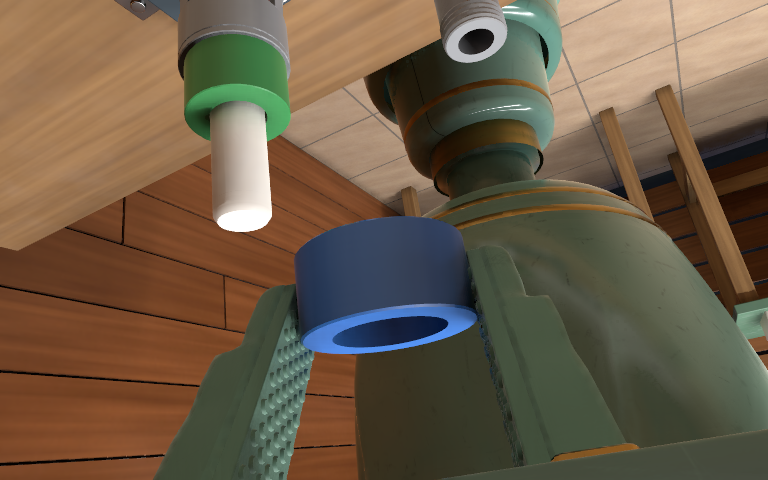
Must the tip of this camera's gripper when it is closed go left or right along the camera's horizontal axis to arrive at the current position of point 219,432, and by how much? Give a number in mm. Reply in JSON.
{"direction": "left", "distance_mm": 30}

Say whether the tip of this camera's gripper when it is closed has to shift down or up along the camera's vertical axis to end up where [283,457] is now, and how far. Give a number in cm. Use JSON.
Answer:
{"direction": "down", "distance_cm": 2.7}

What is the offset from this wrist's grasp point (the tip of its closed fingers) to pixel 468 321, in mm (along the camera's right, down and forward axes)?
(20, 5, -9)

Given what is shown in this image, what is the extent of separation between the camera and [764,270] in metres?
2.207

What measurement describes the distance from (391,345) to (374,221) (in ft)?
0.142

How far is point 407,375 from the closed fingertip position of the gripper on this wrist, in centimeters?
35.2

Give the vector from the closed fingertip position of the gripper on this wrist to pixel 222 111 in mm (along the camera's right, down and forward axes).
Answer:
(-82, -80, 130)

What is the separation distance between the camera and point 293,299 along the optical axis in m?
0.143

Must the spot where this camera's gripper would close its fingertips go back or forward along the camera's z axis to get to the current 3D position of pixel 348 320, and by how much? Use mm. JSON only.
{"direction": "back", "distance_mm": 27}

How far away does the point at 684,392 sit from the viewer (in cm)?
35.8

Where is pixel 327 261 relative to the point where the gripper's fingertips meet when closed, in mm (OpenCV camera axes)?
(-14, -11, -22)

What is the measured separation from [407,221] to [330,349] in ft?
0.143

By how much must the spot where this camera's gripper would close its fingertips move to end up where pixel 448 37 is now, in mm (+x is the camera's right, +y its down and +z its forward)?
(25, -98, 78)

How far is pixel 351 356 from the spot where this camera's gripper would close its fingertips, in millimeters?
1713

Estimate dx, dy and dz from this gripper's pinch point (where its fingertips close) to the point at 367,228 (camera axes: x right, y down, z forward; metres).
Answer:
(-0.005, -0.018, -0.023)

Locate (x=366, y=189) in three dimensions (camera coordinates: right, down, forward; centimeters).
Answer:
(-7.1, -20.6, 229.9)

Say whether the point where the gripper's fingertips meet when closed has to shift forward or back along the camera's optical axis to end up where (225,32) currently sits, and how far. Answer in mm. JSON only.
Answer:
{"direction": "forward", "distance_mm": 130}

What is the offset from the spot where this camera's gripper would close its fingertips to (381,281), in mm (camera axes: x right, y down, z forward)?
(-2, -7, -28)

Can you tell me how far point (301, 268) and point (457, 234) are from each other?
0.039 meters

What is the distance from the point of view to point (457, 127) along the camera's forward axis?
603mm
